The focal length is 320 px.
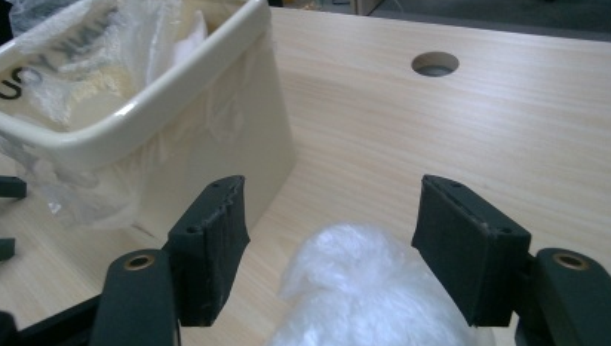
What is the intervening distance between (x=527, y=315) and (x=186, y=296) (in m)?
0.071

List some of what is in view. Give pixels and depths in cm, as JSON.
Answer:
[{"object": "bin", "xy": [233, 144], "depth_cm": 21.1}]

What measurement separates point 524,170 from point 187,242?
27.5 centimetres

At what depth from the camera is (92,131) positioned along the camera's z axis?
0.136 m

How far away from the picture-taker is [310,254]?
0.182m

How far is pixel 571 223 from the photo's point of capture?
0.224 meters

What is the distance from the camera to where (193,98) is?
16.8 centimetres

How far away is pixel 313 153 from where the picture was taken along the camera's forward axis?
0.308 metres

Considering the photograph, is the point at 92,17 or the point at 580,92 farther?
the point at 580,92

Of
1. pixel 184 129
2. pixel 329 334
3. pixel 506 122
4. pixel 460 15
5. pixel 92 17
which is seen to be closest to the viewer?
pixel 329 334

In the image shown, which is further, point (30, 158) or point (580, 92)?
point (580, 92)

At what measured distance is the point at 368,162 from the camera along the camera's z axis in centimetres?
28.9

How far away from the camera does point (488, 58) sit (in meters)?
0.351

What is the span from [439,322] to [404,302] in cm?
1.7

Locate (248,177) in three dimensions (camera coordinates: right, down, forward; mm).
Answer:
(-42, 3, 238)

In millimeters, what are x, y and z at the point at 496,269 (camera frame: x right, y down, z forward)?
(41, 21, 69)

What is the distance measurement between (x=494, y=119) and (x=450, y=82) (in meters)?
0.066

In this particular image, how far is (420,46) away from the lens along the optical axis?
15.26 inches
